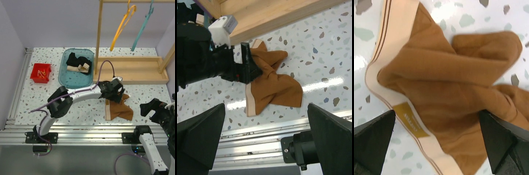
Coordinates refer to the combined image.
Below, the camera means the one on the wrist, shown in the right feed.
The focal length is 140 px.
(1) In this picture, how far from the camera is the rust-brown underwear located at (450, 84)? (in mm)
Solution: 124
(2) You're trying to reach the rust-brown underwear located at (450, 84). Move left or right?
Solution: right
